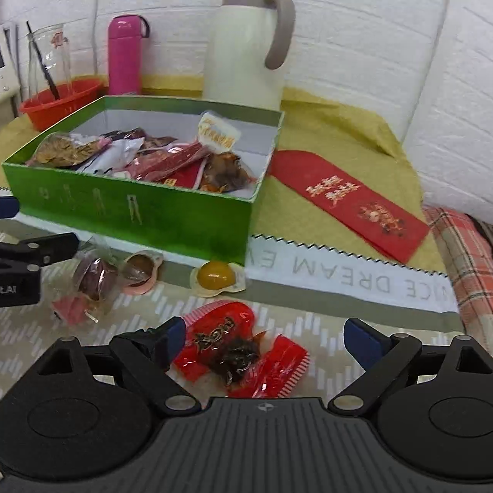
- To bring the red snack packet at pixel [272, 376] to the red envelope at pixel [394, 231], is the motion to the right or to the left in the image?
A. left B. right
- B. right
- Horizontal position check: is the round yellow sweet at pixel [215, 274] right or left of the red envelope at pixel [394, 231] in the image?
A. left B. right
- A. left
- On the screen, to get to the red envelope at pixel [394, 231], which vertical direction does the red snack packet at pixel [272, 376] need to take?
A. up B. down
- A. up
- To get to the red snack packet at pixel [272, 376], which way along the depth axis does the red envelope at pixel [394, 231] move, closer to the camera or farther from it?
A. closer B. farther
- A. closer
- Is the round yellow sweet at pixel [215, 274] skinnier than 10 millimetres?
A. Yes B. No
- B. No
